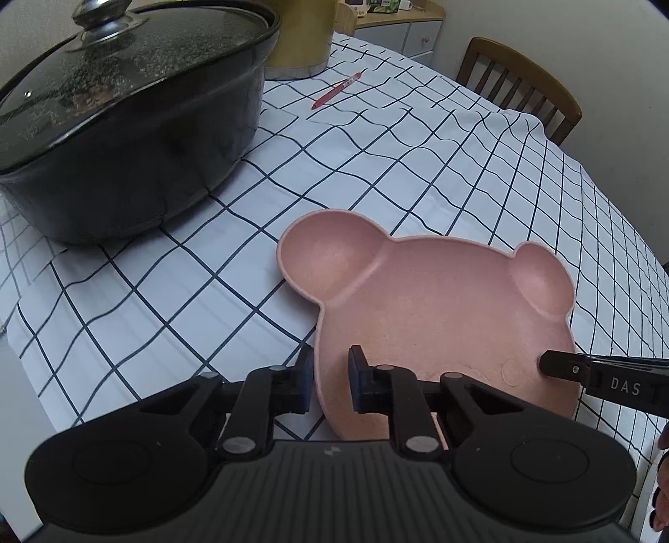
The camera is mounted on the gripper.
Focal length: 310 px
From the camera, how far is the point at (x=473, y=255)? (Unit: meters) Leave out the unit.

0.207

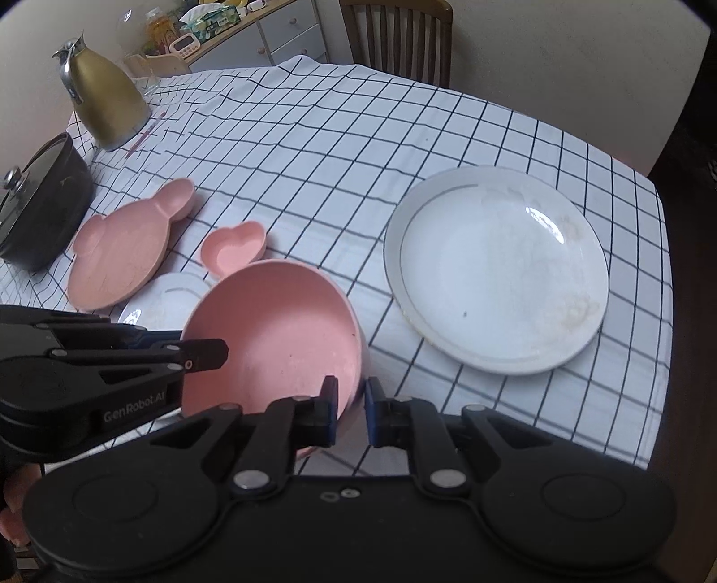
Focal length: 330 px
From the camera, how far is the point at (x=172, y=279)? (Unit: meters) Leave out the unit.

0.326

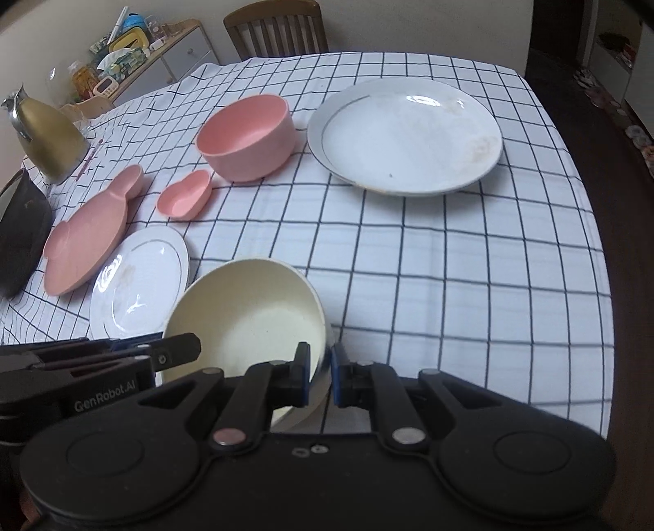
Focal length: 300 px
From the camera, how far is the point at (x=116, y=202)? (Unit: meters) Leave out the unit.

0.365

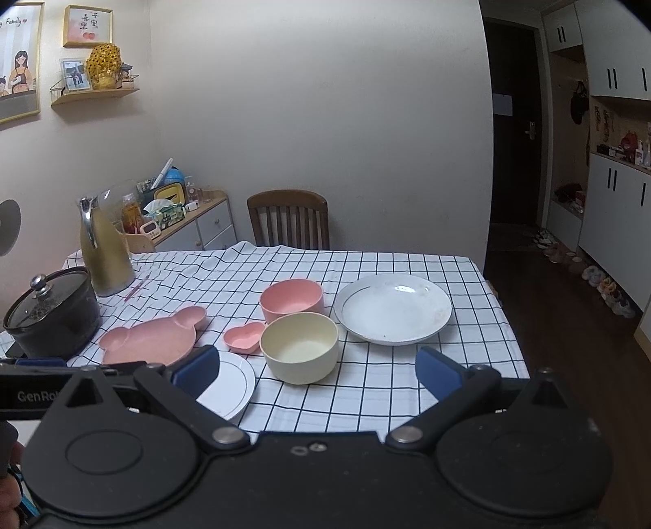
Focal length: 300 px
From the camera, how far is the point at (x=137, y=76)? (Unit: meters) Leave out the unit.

1.001

